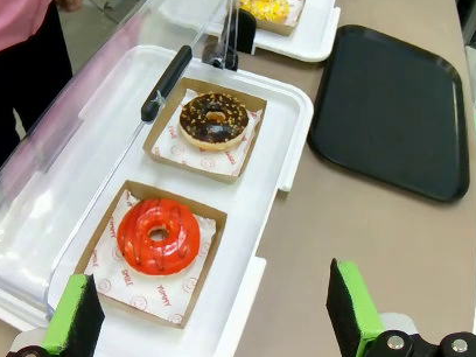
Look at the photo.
[request] In terms of the image's left and right, which way does the black tray at pixel (389,120) go to reach the red-glazed donut at pixel (166,256)?
[reply] Left.
[request] Left or right: which way does the black tray at pixel (389,120) travel to reach the chocolate donut at pixel (212,121) in this shot?
[reply] Left.
[request] Is the chocolate donut at pixel (212,121) thinner than 2 inches in width? Write 1 for yes and 0 for no.
[reply] 0
[request] When the black tray at pixel (389,120) is moved to the red-glazed donut at pixel (166,256), is the motion up or down in the image?
[reply] Down.
